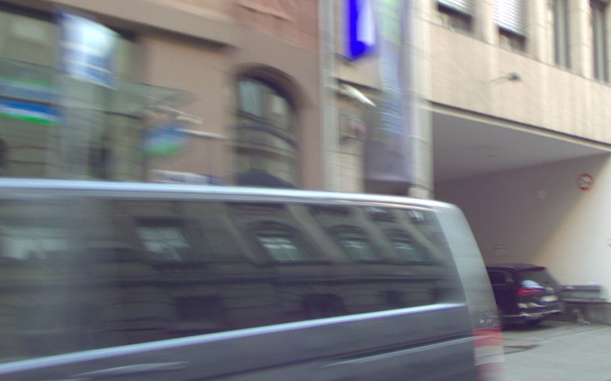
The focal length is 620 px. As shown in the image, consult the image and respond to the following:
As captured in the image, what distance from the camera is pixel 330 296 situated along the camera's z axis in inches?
117

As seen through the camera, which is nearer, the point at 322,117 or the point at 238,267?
the point at 238,267

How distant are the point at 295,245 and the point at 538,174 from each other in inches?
557

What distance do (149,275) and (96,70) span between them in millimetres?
2808

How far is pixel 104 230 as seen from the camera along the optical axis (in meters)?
2.55

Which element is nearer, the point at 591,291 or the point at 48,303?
the point at 48,303

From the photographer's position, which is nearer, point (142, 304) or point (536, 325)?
point (142, 304)

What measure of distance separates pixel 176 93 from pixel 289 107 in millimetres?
2026

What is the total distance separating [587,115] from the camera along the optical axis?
13243 mm

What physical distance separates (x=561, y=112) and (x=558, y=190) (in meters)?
3.21

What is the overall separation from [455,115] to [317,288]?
860 cm

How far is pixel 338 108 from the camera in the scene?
9.47 metres

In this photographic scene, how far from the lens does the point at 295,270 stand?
9.49 feet

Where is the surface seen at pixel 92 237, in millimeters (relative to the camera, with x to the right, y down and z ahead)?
(-823, 184, 2506)

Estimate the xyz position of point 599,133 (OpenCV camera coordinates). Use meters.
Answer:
(6.54, -1.25, 13.42)

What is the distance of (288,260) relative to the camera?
285cm

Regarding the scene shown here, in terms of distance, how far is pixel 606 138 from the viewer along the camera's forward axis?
13.6 metres

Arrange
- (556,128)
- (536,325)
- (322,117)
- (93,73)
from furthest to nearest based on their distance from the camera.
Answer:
(536,325), (556,128), (322,117), (93,73)

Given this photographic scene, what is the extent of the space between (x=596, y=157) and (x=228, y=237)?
45.4ft

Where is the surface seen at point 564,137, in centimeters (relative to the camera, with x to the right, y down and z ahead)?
(552, -110, 1289)

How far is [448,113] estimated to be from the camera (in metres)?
10.9

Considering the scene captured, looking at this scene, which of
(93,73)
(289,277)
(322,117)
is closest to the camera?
(289,277)

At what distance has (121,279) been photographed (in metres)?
2.48
